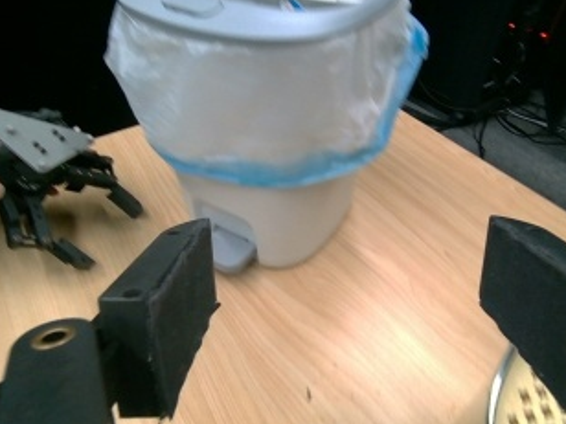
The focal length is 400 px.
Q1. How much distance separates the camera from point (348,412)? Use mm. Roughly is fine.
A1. 318

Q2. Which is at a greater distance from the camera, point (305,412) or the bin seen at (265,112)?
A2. point (305,412)

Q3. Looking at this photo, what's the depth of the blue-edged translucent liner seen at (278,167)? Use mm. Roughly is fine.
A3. 306

